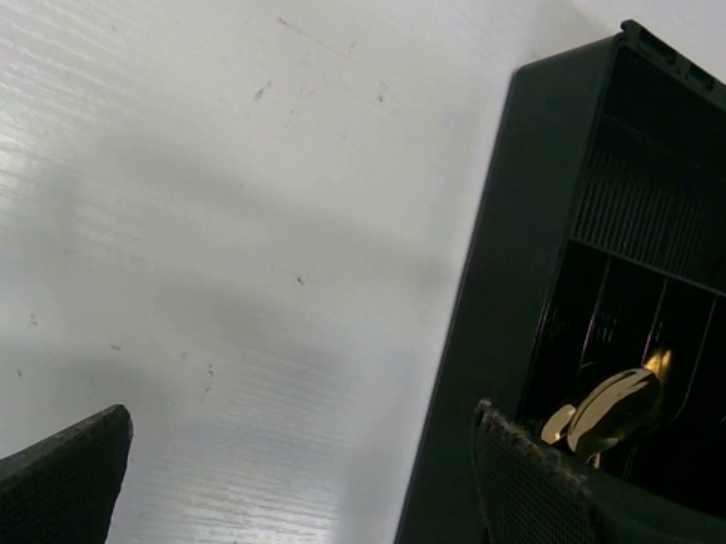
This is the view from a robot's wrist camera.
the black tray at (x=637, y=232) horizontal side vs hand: right
